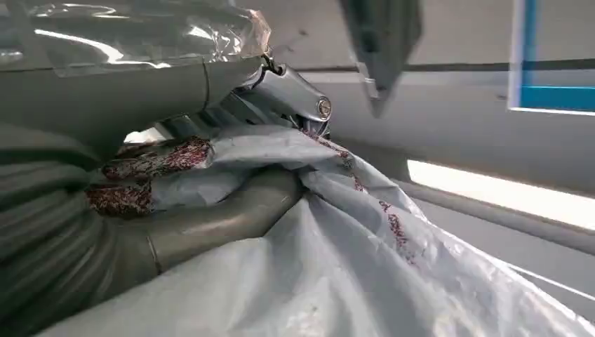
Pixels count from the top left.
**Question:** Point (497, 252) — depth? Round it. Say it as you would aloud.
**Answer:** One hundred eighty-eight centimetres

